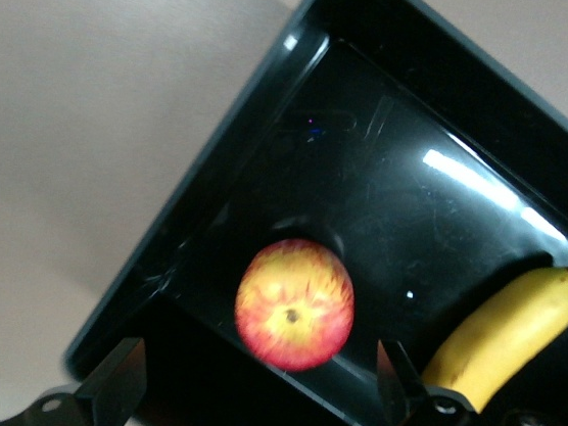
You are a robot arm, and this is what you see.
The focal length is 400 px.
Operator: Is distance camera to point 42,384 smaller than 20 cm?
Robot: Nope
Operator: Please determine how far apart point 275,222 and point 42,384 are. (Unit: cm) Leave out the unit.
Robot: 24.8
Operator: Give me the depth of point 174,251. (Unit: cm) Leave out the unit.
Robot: 28.4
